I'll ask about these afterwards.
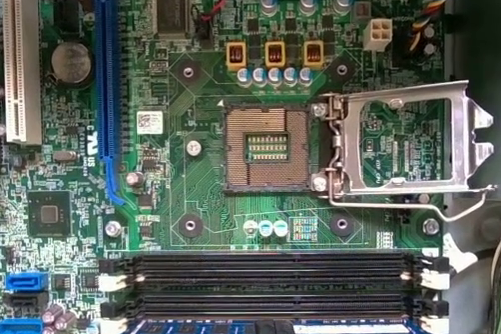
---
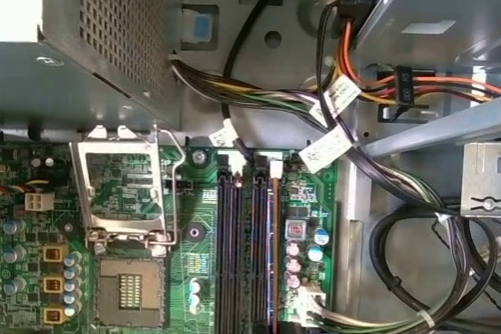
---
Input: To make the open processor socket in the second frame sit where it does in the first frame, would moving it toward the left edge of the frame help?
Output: no
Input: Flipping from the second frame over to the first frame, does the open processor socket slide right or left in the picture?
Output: right
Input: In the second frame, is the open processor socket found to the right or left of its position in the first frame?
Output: left
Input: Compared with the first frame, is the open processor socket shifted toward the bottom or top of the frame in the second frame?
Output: bottom
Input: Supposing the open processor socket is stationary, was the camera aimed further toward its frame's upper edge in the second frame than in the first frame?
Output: yes
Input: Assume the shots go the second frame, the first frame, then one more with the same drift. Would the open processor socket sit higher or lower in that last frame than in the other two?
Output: higher
